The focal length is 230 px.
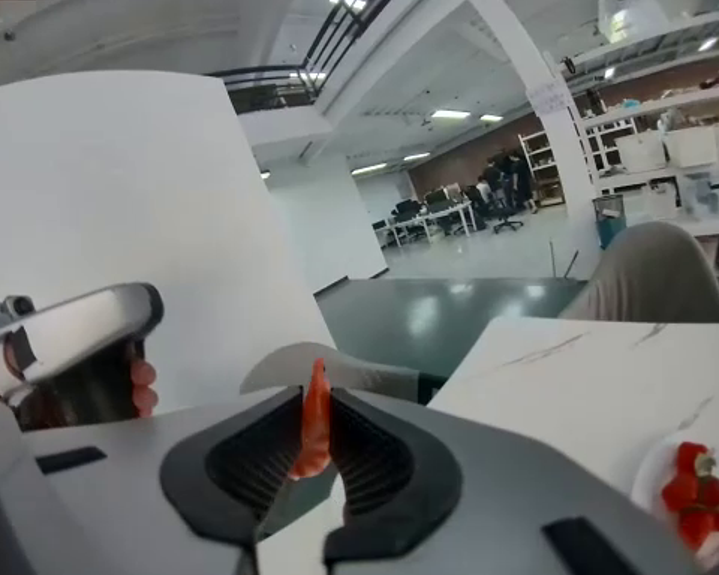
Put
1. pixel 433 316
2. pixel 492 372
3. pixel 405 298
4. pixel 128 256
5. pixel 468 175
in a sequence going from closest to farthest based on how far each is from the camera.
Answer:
pixel 492 372
pixel 128 256
pixel 433 316
pixel 405 298
pixel 468 175

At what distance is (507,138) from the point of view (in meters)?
4.928

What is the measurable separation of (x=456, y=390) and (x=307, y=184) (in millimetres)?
4446

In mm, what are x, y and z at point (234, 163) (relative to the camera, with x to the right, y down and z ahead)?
(-566, -583, 868)

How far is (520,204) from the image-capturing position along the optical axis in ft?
16.666

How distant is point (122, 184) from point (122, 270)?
35.0 cm

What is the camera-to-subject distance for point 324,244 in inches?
167.05

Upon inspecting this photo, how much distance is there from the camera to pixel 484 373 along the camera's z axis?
0.329m

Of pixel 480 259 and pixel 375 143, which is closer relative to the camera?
pixel 480 259

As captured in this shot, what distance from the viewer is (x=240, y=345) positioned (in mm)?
855

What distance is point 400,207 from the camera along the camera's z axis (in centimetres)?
577.8

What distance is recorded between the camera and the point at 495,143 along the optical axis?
16.714 feet

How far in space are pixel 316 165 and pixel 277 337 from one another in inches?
165.27

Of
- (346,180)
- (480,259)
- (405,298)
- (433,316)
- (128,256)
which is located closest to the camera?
(128,256)

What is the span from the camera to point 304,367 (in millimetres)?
531

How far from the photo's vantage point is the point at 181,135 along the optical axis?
2.286 feet

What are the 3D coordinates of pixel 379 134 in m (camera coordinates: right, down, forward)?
(0.504, -3.155, 4.171)

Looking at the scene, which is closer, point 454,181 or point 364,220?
point 364,220

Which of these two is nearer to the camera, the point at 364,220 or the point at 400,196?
the point at 364,220

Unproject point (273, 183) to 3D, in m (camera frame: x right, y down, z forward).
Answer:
(-1.519, -1.904, 3.668)

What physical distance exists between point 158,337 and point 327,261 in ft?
12.188

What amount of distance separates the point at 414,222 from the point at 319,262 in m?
2.778

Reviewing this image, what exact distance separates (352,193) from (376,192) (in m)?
1.420
